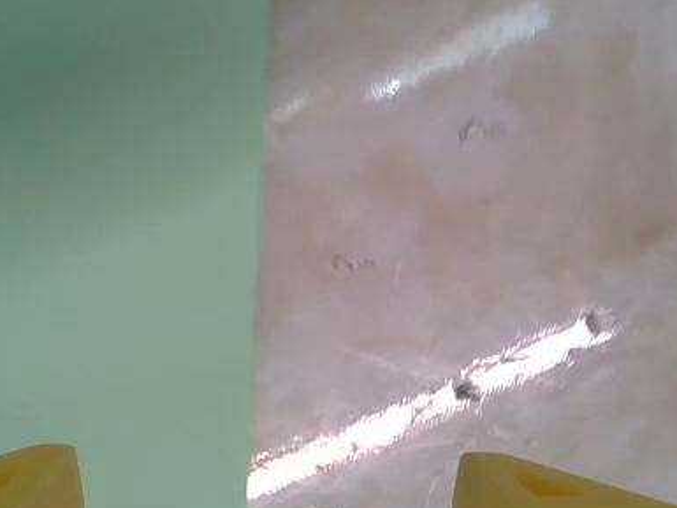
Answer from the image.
Measured from the camera, the point at [9, 7] is 175 mm away.
The estimated depth of the point at [282, 13] from the camera is 189 mm.
The point at [595, 30] appears at a camera distance of 207 mm.
The photo places the point at [405, 259] at a depth of 209 mm.
